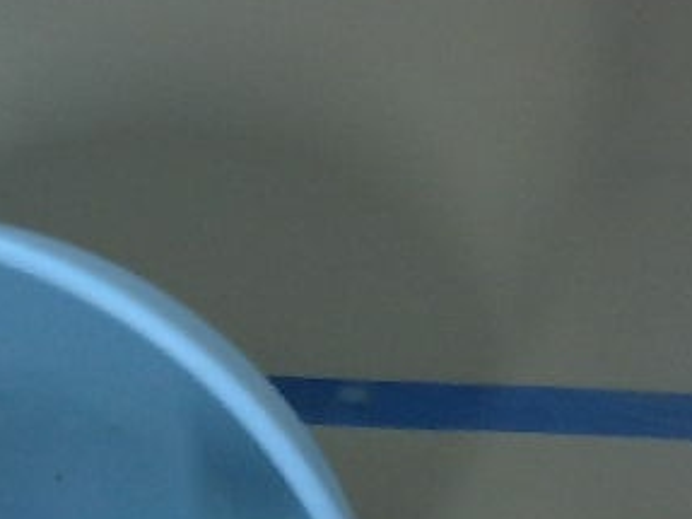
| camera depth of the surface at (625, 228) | 221 mm. |
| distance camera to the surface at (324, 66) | 210 mm. |
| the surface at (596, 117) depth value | 215 mm. |
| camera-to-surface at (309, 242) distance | 217 mm. |
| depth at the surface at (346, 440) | 227 mm. |
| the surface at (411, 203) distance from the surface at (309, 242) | 21 mm. |
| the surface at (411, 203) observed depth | 217 mm. |
